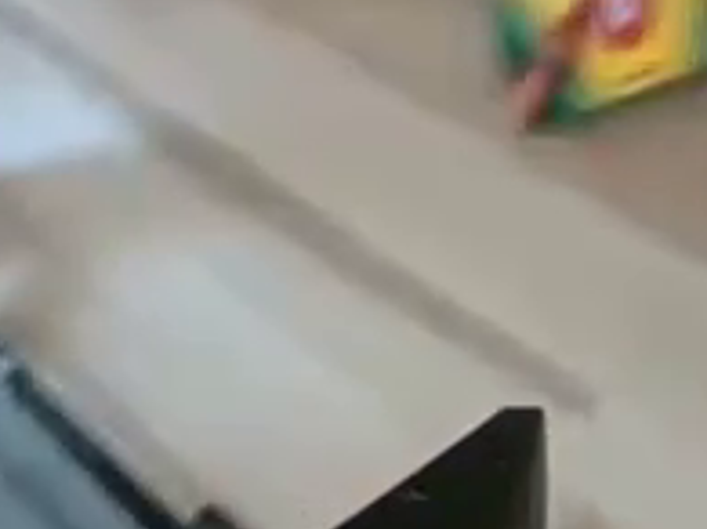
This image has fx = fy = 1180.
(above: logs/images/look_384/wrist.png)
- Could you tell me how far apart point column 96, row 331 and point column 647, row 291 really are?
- approximately 247mm
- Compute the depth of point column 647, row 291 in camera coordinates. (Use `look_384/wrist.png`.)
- approximately 249mm
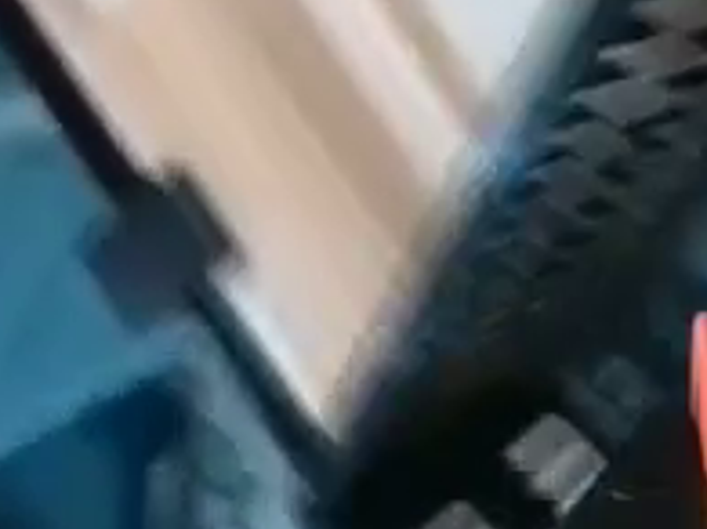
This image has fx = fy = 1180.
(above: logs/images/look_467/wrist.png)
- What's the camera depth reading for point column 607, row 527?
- approximately 78mm
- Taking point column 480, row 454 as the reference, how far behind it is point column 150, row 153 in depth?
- approximately 84mm
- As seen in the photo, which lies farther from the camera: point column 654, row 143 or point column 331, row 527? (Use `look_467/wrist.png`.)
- point column 331, row 527
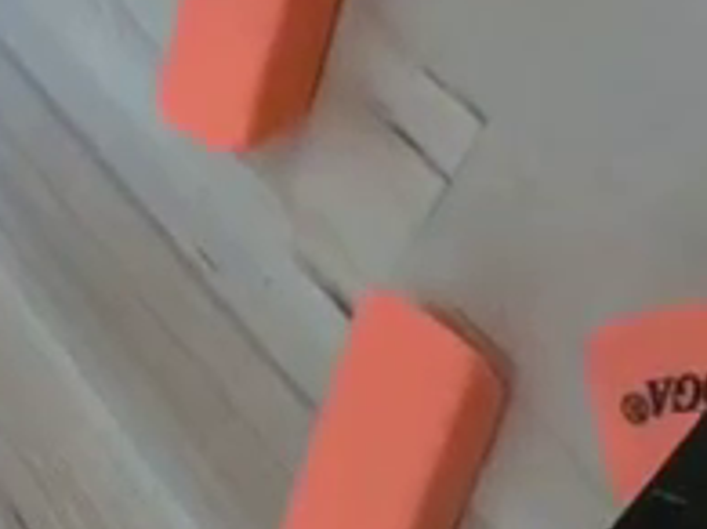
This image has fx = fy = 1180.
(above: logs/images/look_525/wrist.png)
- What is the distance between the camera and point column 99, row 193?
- approximately 219mm
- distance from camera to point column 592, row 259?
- approximately 150mm
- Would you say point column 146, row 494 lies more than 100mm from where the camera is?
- yes
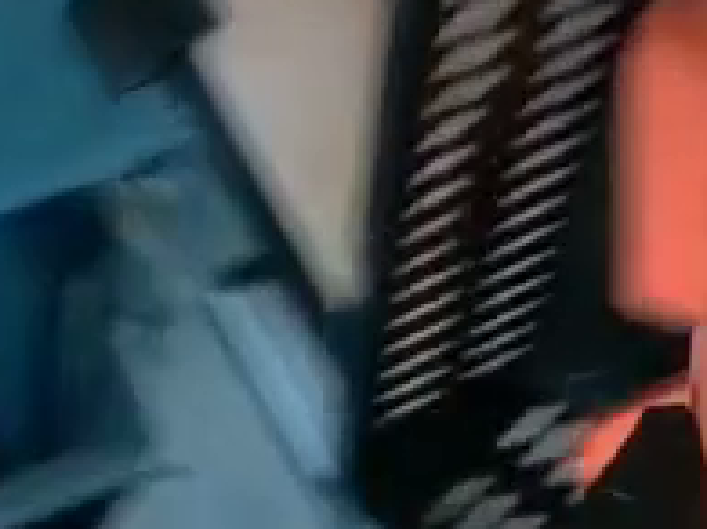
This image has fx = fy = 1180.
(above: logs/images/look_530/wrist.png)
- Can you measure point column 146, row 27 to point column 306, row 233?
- approximately 63mm
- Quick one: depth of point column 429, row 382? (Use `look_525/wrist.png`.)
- approximately 157mm
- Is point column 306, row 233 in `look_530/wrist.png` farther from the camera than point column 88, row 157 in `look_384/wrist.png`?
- no
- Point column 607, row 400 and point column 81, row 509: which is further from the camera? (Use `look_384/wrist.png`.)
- point column 81, row 509
